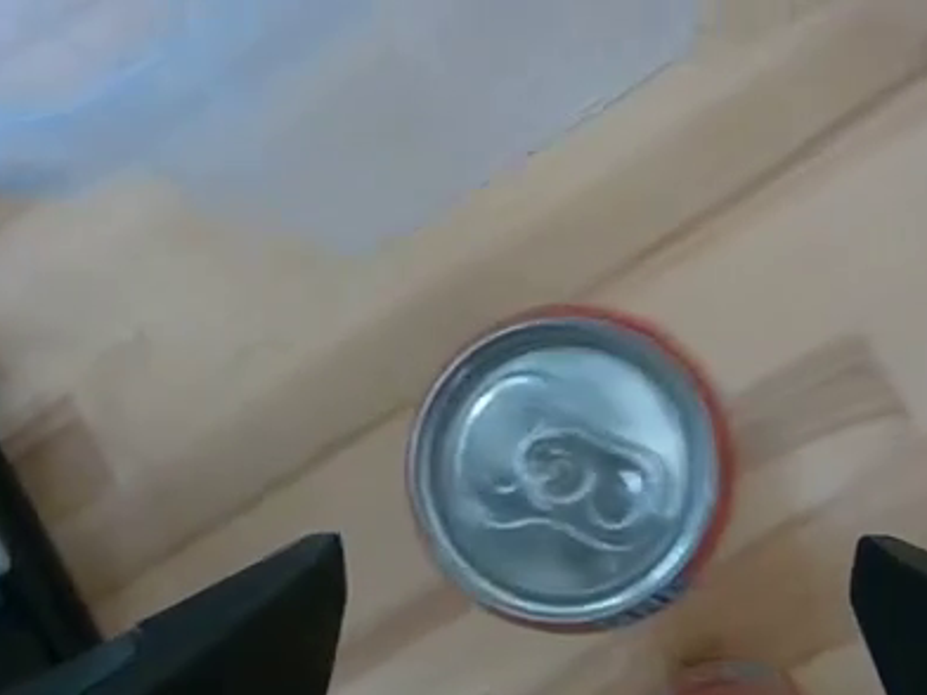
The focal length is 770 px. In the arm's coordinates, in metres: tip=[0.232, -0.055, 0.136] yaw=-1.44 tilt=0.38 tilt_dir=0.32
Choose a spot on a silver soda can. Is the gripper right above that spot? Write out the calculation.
Silver soda can: pixel (571, 447)
Spot straight below the gripper: (602, 544)
Gap right in the picture ≈ -0.006 m
Gap up in the picture ≈ 0.017 m
Picture right, in the arm's axes = (cos(yaw), sin(yaw)) = (cos(-1.44), sin(-1.44)) = (0.130, -0.991)
Picture up, in the arm's axes = (-sin(yaw), cos(yaw)) = (0.991, 0.130)
Move = gap right × picture right + gap up × picture up = -0.006 × (0.130, -0.991) + 0.017 × (0.991, 0.130) = (0.016, 0.008) m
New position = tip + move = (0.232, -0.055) + (0.016, 0.008) = (0.248, -0.047) m
Length of the move = √(0.016² + 0.008²) = 0.018 m
Lined up (within 0.02 m)? 0.018 < 0.02, so yes
